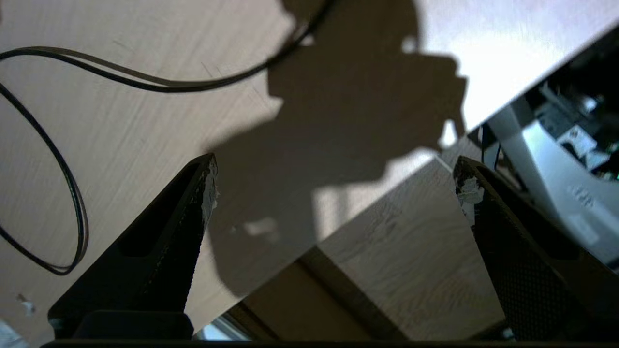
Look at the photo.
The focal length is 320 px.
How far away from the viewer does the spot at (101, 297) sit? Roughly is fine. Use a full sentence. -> From where the picture was taken, the spot at (101, 297) is about 6 centimeters away.
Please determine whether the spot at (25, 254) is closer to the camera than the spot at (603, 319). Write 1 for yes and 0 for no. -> 0
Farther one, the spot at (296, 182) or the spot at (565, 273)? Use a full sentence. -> Of the spot at (296, 182) and the spot at (565, 273), the camera is farther from the spot at (296, 182).
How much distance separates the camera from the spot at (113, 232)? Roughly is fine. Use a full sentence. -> From the lens, the spot at (113, 232) is about 40 centimeters away.
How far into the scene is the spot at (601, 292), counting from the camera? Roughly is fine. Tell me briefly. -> The camera depth at the spot at (601, 292) is 7 centimeters.
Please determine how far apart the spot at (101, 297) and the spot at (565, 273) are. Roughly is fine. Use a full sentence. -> A string stretched from the spot at (101, 297) to the spot at (565, 273) would measure 10 centimeters.
